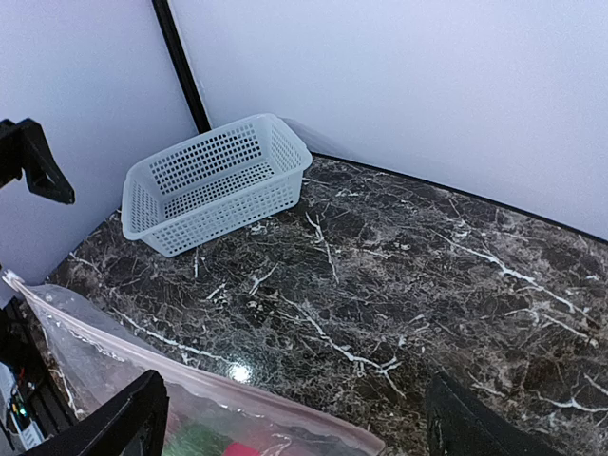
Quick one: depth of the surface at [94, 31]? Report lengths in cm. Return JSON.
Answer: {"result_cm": 57.1}
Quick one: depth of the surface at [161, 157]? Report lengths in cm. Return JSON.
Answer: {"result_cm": 66.6}
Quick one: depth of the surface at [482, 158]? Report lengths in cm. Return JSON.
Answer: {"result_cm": 52.0}
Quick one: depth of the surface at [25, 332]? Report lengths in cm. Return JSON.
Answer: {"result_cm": 49.6}
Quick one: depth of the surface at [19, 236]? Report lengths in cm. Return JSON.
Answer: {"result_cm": 56.8}
